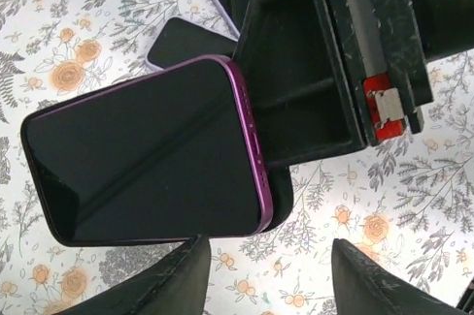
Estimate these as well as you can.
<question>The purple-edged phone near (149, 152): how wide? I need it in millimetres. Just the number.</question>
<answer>71</answer>
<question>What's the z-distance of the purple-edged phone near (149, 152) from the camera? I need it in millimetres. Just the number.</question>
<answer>178</answer>
